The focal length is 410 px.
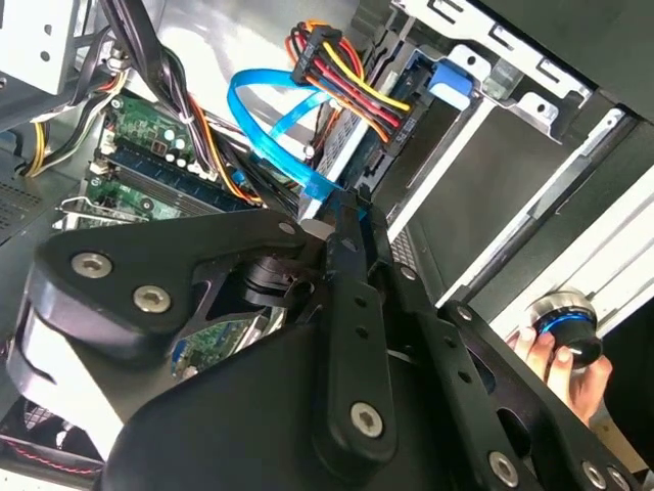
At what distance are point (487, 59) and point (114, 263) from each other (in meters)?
0.147

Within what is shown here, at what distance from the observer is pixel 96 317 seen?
6.3 centimetres

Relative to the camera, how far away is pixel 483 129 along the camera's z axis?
0.284m

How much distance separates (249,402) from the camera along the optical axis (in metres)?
0.064

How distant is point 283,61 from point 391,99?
0.543ft

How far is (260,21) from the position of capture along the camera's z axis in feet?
0.936

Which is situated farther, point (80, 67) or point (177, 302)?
point (80, 67)

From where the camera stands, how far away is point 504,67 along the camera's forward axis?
159mm

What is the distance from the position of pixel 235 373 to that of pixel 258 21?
283 mm

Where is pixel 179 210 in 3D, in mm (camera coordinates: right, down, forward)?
(-122, -28, 340)

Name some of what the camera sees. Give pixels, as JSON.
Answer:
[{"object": "flat light-blue data cable", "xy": [268, 114]}]

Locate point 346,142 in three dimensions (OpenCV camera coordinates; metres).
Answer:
(0.010, -0.045, 0.183)

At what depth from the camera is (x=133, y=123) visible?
0.306 meters

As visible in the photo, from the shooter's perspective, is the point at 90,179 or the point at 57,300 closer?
the point at 57,300

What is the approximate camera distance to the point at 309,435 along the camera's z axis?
0.064 m

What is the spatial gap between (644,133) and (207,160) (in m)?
0.236

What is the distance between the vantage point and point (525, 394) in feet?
0.319

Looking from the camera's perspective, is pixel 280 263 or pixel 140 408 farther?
pixel 280 263
